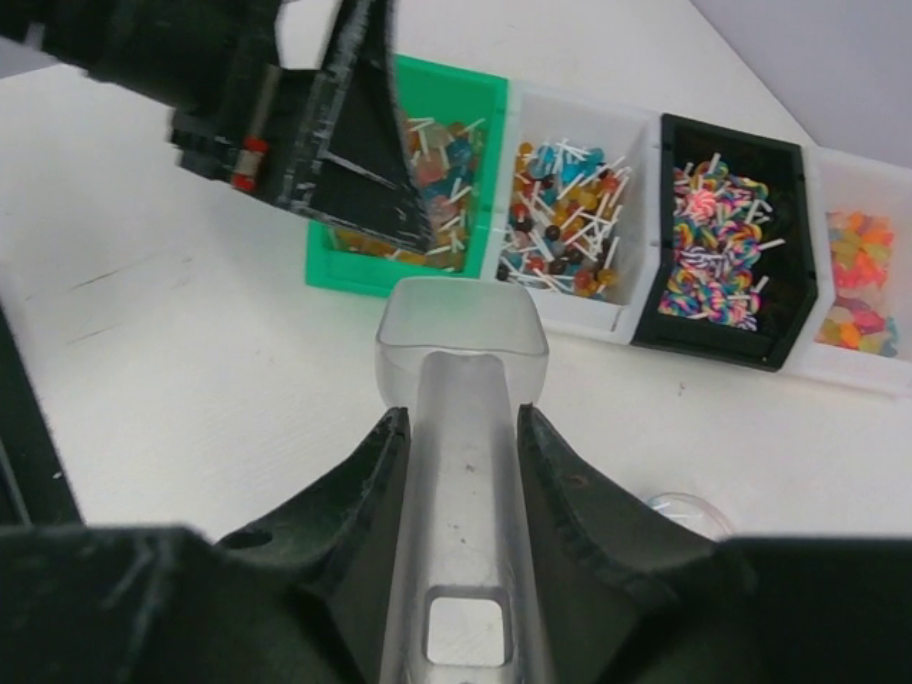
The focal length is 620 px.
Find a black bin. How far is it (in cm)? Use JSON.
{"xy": [761, 157], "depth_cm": 49.4}
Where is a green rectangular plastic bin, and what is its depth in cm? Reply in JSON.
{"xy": [446, 93], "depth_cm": 47.2}
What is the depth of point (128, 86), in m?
0.228
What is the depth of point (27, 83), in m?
0.489
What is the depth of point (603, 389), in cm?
46.7
